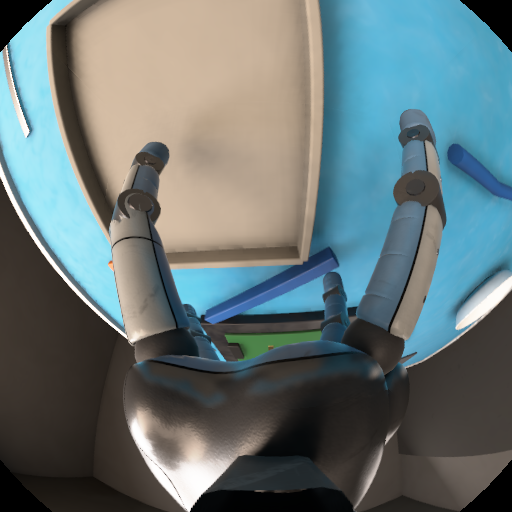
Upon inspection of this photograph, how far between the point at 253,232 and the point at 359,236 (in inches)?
4.35

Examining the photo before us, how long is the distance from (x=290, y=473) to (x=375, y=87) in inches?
7.15

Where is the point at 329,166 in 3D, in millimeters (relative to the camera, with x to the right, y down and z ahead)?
(58, -70, 136)

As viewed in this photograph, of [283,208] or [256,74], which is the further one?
[283,208]

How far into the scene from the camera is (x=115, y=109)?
88 mm

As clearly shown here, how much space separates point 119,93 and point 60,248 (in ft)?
0.835

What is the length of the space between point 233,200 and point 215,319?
0.185m

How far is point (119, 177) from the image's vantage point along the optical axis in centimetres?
12.7

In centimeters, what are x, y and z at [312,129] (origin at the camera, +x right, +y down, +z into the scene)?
(3.3, -7.3, 9.4)

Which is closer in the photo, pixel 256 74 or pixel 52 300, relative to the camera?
pixel 256 74

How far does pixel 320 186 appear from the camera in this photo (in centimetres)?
14.9

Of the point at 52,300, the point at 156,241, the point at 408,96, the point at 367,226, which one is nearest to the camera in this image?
the point at 156,241

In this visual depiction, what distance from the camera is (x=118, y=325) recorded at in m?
0.355

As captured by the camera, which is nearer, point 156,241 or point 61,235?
point 156,241

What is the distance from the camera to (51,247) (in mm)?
193

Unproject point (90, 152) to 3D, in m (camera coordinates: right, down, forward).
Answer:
(-0.138, -0.086, 0.107)

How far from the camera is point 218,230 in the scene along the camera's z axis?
0.169m

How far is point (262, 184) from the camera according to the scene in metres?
0.139

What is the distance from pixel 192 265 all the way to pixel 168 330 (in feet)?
0.439

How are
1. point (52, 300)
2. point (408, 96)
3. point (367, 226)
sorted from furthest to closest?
point (52, 300) > point (367, 226) > point (408, 96)

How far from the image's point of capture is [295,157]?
124mm

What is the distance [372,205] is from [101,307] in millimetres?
480

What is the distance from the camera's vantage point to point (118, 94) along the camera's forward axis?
3.16 inches
